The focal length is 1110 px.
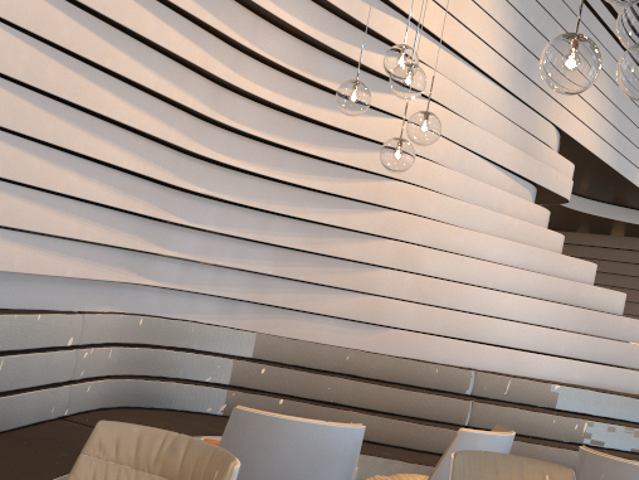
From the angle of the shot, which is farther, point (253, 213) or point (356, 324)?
point (356, 324)

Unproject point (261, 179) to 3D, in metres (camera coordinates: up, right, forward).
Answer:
(0.34, -0.33, 6.36)

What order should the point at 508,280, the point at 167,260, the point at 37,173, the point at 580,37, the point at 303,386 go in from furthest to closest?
the point at 508,280
the point at 303,386
the point at 167,260
the point at 37,173
the point at 580,37

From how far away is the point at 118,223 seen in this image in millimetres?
5467

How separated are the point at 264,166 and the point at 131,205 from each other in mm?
1049

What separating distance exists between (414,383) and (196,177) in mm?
2020

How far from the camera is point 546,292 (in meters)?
7.70

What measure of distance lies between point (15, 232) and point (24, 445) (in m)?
0.90

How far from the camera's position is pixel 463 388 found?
6998mm

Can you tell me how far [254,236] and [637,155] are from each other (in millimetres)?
6308

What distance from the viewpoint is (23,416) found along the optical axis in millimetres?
4978

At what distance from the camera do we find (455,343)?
23.2 ft

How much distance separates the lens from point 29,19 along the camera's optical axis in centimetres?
414

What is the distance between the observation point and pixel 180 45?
510cm

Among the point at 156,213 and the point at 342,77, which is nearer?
the point at 156,213

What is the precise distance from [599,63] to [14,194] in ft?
7.91

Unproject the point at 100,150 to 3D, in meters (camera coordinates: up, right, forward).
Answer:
(0.39, -0.96, 4.90)

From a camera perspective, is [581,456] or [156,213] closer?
[581,456]

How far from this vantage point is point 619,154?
10938 mm

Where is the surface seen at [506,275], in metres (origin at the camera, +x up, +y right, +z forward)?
(-0.24, 1.26, 7.46)

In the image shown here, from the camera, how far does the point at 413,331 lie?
7.16m

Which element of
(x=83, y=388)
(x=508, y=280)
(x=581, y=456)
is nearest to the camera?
(x=581, y=456)

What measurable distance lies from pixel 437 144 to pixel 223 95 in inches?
74.1
